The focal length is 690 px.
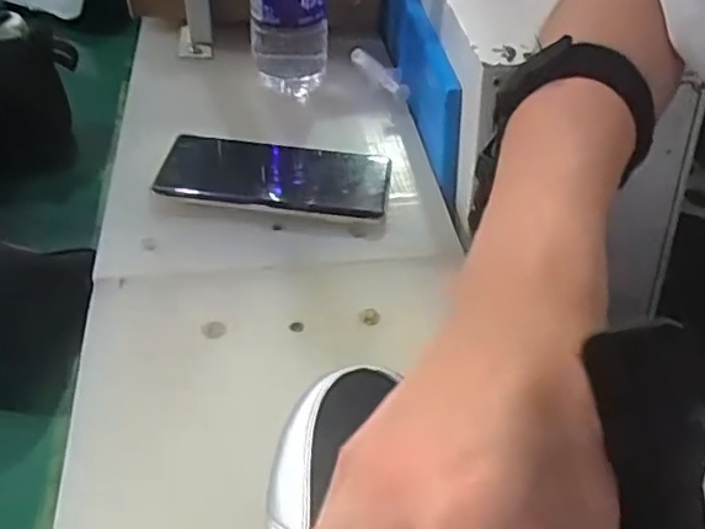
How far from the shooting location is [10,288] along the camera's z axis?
0.404 meters

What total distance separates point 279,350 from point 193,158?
18.2cm

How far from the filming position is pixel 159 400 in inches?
14.46

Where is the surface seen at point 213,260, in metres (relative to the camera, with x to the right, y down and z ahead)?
(-0.091, -0.003, 0.456)

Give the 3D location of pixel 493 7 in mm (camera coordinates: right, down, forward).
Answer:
(110, -199, 538)

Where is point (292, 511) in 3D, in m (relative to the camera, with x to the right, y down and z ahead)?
(-0.025, 0.101, 0.284)

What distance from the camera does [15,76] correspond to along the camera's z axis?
1.818ft

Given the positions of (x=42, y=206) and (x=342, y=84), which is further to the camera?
(x=342, y=84)

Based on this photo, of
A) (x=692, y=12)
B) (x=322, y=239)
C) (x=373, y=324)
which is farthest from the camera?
(x=322, y=239)

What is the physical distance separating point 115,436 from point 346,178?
9.24 inches

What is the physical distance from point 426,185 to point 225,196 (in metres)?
0.146

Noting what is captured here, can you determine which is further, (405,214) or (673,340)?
(673,340)

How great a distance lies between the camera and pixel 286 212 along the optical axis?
0.475 meters

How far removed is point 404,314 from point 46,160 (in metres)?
0.348

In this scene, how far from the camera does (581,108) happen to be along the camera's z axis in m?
0.271

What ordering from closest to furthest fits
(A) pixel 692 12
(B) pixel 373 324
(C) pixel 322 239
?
(A) pixel 692 12
(B) pixel 373 324
(C) pixel 322 239

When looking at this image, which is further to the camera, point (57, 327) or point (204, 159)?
point (204, 159)

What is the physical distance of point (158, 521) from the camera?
0.315 meters

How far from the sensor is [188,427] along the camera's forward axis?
356mm

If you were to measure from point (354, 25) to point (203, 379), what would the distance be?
444mm

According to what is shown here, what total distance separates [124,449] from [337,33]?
1.542 ft

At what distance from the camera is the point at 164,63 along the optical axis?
2.046 ft

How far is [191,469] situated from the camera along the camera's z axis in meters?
0.338
